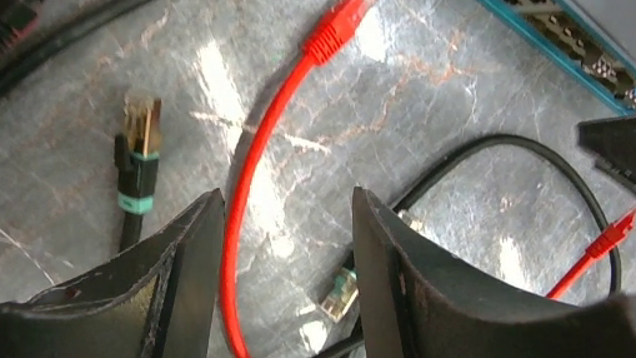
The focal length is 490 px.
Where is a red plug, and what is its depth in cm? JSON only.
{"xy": [339, 24], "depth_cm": 20.4}
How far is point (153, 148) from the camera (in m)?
0.173
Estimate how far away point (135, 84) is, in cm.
17.9
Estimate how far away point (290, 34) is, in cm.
20.5
